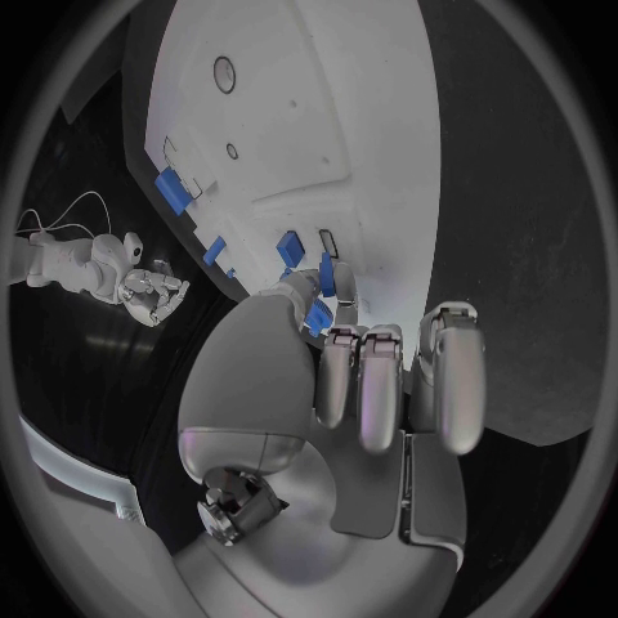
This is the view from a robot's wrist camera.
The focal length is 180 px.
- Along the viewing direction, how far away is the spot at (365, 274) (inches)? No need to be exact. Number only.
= 6
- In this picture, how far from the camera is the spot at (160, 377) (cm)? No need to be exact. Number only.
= 99
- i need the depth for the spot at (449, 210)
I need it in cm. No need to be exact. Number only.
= 7
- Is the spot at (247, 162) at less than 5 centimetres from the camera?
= No.
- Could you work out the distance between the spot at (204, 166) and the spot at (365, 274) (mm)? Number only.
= 189
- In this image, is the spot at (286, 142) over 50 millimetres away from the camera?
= Yes.
